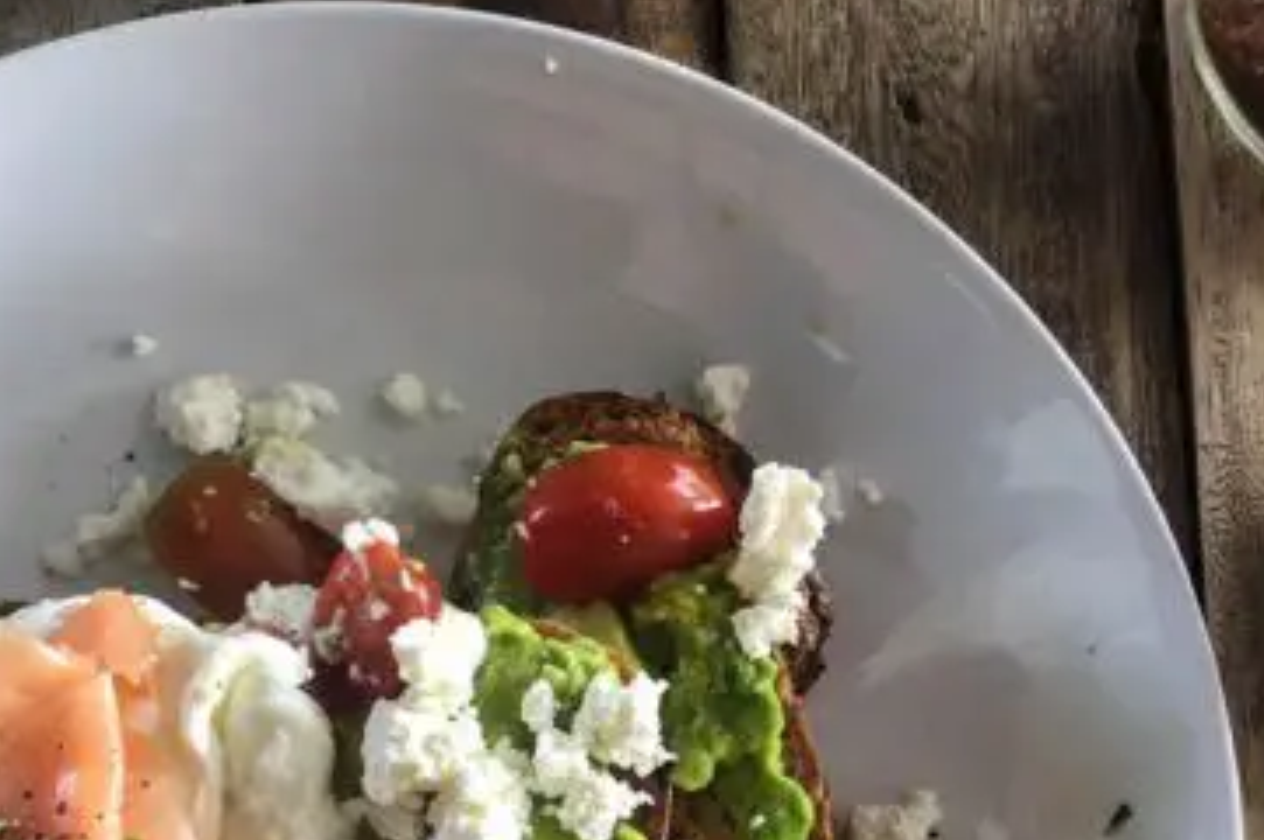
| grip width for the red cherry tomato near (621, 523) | 0.022 m |
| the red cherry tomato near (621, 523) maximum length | 0.034 m |
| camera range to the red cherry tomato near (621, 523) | 0.553 m |
